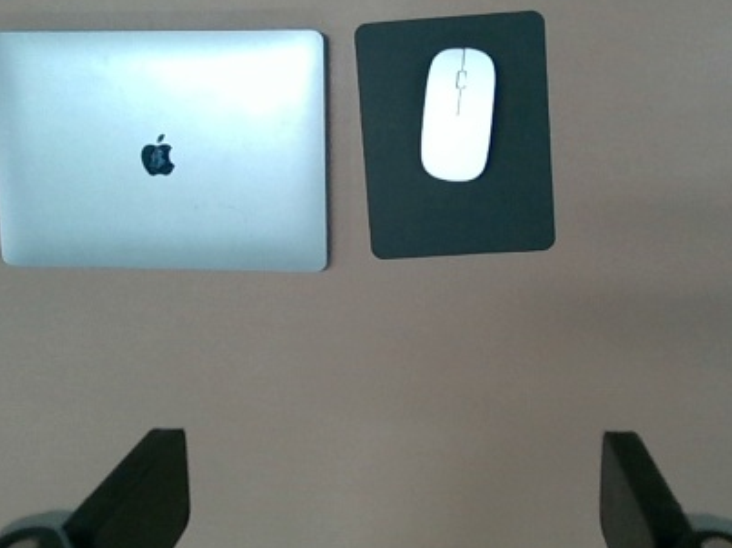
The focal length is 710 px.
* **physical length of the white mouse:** 4 inches
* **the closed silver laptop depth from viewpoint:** 25 inches
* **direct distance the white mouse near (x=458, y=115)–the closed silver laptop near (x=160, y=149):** 10 inches
